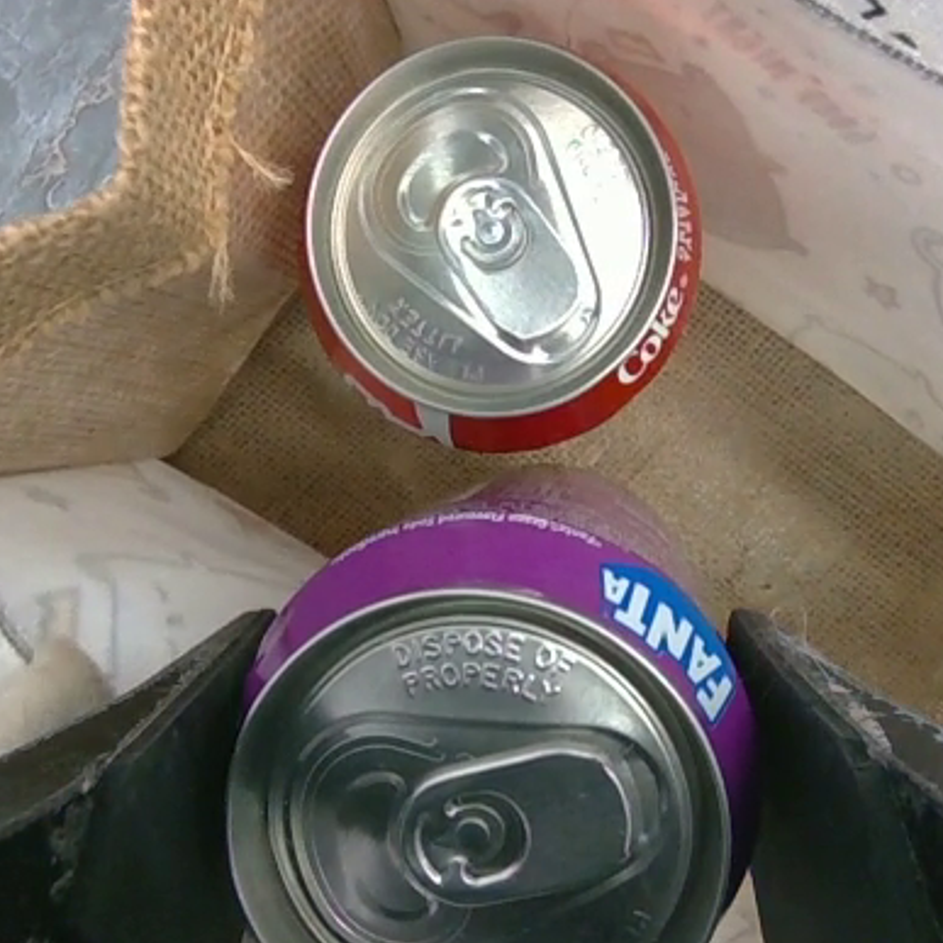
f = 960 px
Question: Quick check: width of the red Coca-Cola can located at <505, 235>?
(a) 5.8 centimeters
(b) 12.0 centimeters
(c) 51.4 centimeters
(d) 24.8 centimeters
Answer: a

Question: I'd like to know the distance between the purple Fanta can located at <498, 739> and the red Coca-Cola can located at <505, 235>.
(a) 7.4 centimeters
(b) 3.4 centimeters
(c) 16.1 centimeters
Answer: a

Question: Of the canvas bag located at <120, 327> and the purple Fanta can located at <498, 739>, which lies nearer to the camera?
(a) the purple Fanta can
(b) the canvas bag
Answer: a

